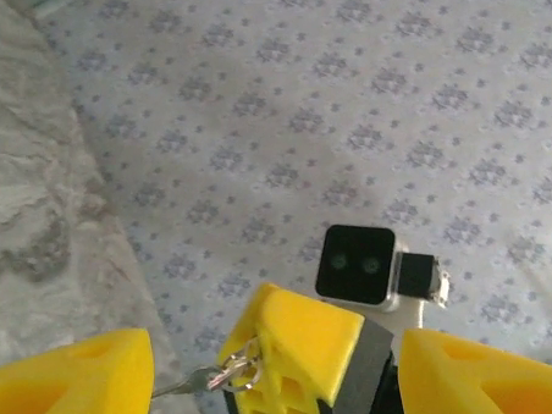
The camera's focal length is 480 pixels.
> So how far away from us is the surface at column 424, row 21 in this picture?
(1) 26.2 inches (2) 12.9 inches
(1) 26.2 inches
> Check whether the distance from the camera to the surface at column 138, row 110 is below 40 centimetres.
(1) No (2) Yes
(1) No
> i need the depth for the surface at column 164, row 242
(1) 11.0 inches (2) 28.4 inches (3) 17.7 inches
(2) 28.4 inches
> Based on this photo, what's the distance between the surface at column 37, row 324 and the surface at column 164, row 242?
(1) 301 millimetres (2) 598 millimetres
(1) 301 millimetres
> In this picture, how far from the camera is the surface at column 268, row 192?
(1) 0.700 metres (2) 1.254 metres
(1) 0.700 metres
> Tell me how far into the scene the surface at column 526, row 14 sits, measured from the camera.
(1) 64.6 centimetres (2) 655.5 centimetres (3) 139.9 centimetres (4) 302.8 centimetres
(1) 64.6 centimetres
